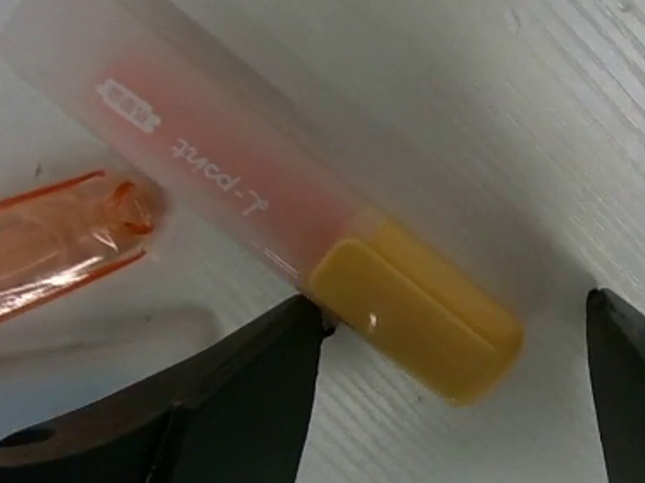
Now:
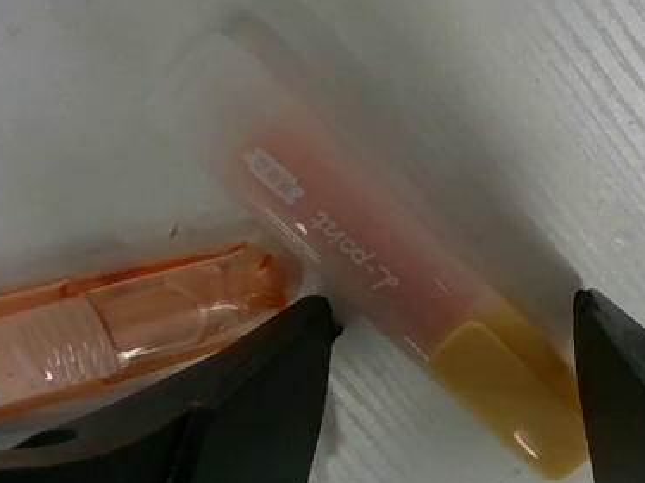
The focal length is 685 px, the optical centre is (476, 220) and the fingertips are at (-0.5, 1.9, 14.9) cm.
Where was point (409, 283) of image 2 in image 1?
[281, 207]
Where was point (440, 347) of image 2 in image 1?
[318, 269]
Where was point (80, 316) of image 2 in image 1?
out of view
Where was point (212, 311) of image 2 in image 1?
[77, 245]
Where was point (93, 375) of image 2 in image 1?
out of view
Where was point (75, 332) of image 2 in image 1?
out of view
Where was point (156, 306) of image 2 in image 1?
[18, 244]
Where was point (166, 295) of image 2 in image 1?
[27, 232]
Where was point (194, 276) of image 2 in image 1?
[52, 208]
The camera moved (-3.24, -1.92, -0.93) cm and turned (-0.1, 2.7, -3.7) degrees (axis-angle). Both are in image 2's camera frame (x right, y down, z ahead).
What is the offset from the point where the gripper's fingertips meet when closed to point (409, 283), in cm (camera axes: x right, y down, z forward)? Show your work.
Same point in image 1: (281, 207)
Lens distortion: small
Without the rotation = (281, 207) rotated by (0.1, -2.7, 3.7) degrees = (247, 192)
Shift in x = 247 - 409 = -162 px
Pixels from centre = 247 - 476 = -229 px
Depth = (focal length * move right - pixels from centre * move ahead) / shift = (685 * (-3.24) - (-229) * (-0.93)) / (-162) = (-2219.4 - 212.97) / (-162) = -2432.37 / (-162) = 15.0 cm
Right of the camera = (x - centre x) * depth / focal length = (409 - 476) * 15.0 / 685 = -1.5 cm
Down from the camera = (y - centre y) * depth / focal length = (283 - 220) * 15.0 / 685 = 1.4 cm
Offset = (right, down, depth) - fingertips = (-1.5, 1.4, 15.0) - (-0.5, 1.9, 14.9) = (-1.0, -0.5, 0.1) cm
Is that point where the fingertips would close? yes
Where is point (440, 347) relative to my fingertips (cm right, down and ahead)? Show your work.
Same point in image 1: (318, 269)
Lens distortion: small
Without the rotation = (318, 269) rotated by (0.1, -2.7, 3.7) degrees = (281, 257)
Shift in x = 281 - 440 = -159 px
Pixels from centre = 281 - 476 = -195 px
Depth = (focal length * move right - pixels from centre * move ahead) / shift = (685 * (-3.24) - (-195) * (-0.93)) / (-159) = (-2219.4 - 181.35) / (-159) = -2400.75 / (-159) = 15.1 cm
Right of the camera = (x - centre x) * depth / focal length = (440 - 476) * 15.1 / 685 = -0.8 cm
Down from the camera = (y - centre y) * depth / focal length = (347 - 220) * 15.1 / 685 = 2.8 cm
Offset = (right, down, depth) - fingertips = (-0.8, 2.8, 15.1) - (-0.5, 1.9, 14.9) = (-0.3, 0.9, 0.2) cm
Is that point where the fingertips would close? yes
